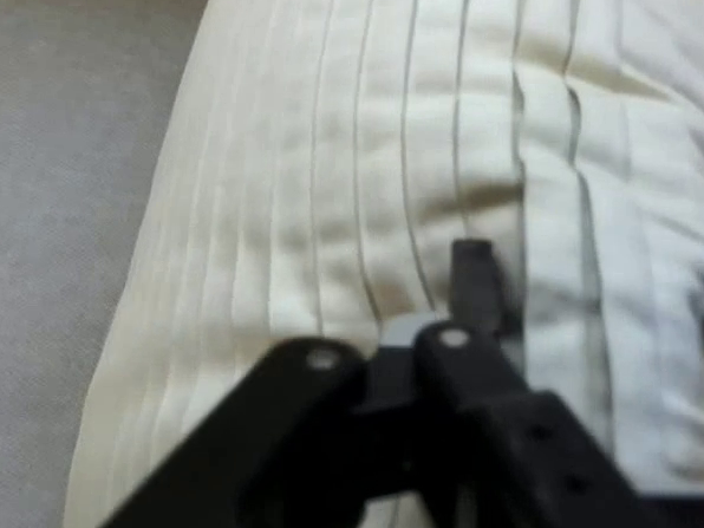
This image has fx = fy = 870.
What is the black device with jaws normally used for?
Gripping and picking up things
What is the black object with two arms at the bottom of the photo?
It is a robotic or hand-held gripper.
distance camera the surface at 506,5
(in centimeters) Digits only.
17.2
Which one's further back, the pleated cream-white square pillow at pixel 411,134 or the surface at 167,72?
surface at 167,72
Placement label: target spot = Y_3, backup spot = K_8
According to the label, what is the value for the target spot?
The target spot is Y_3.
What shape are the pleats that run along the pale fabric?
Long, narrow strips
